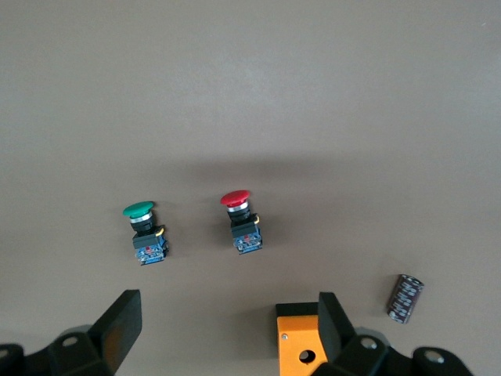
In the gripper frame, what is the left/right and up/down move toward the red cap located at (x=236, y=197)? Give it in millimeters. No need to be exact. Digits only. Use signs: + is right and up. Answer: -8, 23
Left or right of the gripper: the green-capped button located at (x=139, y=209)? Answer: left
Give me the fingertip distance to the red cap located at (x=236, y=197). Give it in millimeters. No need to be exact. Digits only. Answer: 225
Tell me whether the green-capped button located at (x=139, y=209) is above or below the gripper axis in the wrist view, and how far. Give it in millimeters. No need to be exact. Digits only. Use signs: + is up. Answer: 9
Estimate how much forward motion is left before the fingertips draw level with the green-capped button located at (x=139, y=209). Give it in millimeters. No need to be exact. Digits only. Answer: 219
